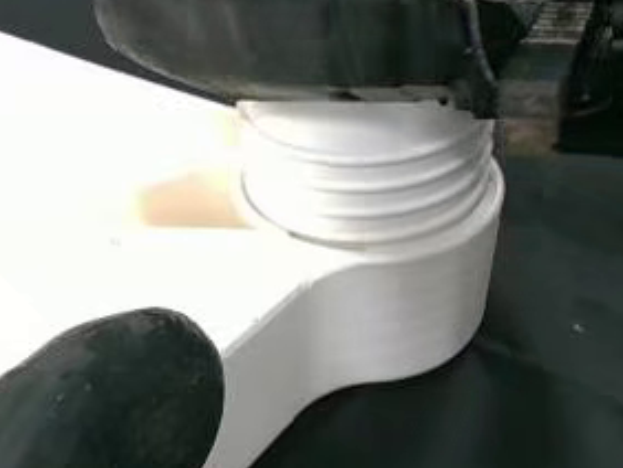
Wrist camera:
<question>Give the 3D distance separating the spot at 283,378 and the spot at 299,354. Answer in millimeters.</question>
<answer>approx. 6 millimeters</answer>
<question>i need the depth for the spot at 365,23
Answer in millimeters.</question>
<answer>approx. 114 millimeters</answer>
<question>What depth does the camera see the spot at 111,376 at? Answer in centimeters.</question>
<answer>approx. 8.0 centimeters</answer>
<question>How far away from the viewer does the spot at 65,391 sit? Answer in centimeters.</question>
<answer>approx. 7.6 centimeters</answer>
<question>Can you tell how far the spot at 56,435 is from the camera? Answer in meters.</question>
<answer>approx. 0.071 meters</answer>
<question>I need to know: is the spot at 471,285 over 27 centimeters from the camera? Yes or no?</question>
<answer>no</answer>
